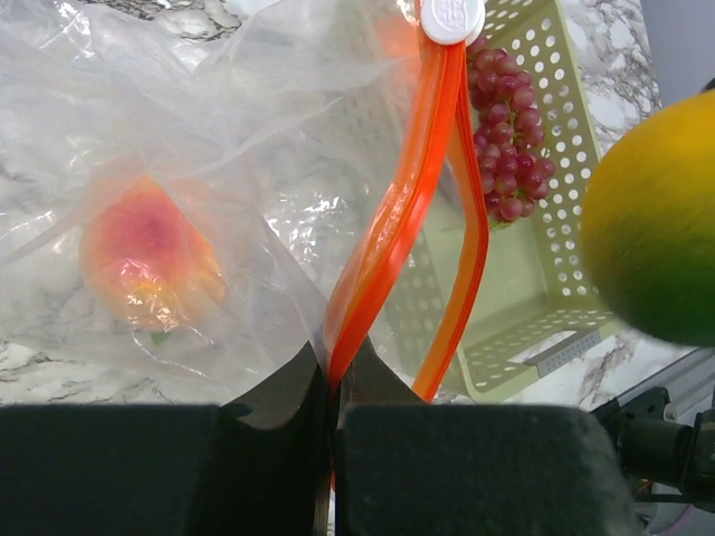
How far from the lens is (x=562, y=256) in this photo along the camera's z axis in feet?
1.372

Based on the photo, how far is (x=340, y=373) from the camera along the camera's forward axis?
9.5cm

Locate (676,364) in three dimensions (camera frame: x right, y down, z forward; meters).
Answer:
(0.403, 0.116, 0.554)

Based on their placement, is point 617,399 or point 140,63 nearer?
point 140,63

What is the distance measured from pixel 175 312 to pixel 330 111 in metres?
0.182

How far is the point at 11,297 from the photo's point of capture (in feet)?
0.753

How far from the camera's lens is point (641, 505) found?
1.602 ft

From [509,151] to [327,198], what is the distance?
6.55 inches

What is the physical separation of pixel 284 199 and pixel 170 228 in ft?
0.262

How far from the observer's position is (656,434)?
434 mm

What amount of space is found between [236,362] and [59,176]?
0.485 feet

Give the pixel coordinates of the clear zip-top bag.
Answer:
(223,112)

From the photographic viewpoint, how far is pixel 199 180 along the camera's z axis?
0.281 meters

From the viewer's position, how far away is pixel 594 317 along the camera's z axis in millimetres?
377

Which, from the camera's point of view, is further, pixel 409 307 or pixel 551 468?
pixel 409 307

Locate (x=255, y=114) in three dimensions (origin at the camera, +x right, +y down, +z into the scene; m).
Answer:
(-0.075, -0.113, 0.308)

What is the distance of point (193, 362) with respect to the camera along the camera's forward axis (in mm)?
269
